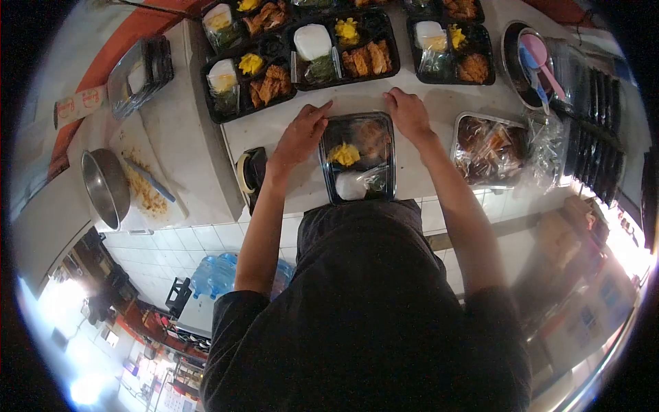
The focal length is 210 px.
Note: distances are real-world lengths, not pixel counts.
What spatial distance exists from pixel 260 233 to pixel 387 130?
13.52 inches

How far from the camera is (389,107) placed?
1.359ft

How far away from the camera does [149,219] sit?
64.7 centimetres

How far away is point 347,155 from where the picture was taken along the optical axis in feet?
1.619

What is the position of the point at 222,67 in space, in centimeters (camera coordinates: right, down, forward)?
(-26.0, -30.7, 36.6)

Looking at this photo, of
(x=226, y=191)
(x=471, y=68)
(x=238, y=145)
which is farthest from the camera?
(x=226, y=191)

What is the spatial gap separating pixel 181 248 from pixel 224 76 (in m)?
2.346

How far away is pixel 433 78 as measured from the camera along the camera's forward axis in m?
0.388

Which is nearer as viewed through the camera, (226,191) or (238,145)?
(238,145)

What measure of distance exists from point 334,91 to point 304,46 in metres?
0.130

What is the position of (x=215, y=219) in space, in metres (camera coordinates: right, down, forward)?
(-0.405, 0.064, 0.632)

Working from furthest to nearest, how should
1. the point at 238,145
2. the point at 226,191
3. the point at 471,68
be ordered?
1. the point at 226,191
2. the point at 238,145
3. the point at 471,68

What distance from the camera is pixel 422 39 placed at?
33.0cm

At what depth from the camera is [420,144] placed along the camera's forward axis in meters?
0.379

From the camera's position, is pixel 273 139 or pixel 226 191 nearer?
pixel 273 139

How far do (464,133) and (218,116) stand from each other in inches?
24.68

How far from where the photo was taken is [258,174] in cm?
47.7

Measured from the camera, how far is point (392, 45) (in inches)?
14.04

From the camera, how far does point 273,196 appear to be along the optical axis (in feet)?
1.260

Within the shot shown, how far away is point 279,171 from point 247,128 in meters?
0.208

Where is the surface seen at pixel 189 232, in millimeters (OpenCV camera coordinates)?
(-1510, 327, 1798)

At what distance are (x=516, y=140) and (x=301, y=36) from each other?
611 mm
